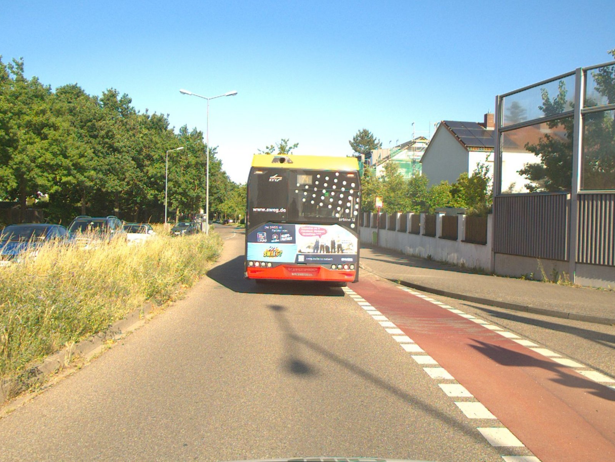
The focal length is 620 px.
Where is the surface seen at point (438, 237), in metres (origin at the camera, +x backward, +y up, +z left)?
(-26.84, -0.26, -5.65)

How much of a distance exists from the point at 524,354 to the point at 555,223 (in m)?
10.1

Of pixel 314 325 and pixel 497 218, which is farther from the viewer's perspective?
pixel 497 218

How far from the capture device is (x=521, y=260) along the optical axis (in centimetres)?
1900

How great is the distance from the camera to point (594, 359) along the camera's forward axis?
782 centimetres

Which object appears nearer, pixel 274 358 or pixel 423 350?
pixel 274 358

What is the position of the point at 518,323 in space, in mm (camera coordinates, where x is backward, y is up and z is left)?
(-11017, -1556, -3732)

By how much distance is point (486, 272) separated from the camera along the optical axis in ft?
67.8

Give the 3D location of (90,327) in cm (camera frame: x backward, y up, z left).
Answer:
(-771, -114, 270)

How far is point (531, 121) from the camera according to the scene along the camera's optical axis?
18589mm

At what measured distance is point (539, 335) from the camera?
9665 mm

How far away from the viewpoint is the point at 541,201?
702 inches

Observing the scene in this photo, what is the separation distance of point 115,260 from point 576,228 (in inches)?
463

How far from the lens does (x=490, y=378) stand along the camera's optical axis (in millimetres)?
6691

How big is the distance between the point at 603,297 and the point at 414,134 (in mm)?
56362

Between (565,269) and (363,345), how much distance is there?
417 inches

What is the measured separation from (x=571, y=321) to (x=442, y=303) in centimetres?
282

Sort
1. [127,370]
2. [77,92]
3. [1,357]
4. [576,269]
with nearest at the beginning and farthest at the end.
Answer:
[1,357]
[127,370]
[576,269]
[77,92]

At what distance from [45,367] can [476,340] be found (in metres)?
5.82

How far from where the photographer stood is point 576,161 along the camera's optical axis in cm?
1650

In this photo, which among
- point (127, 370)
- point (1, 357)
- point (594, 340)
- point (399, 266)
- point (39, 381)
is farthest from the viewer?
point (399, 266)

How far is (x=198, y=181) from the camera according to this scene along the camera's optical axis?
7090cm

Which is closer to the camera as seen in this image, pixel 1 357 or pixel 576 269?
pixel 1 357
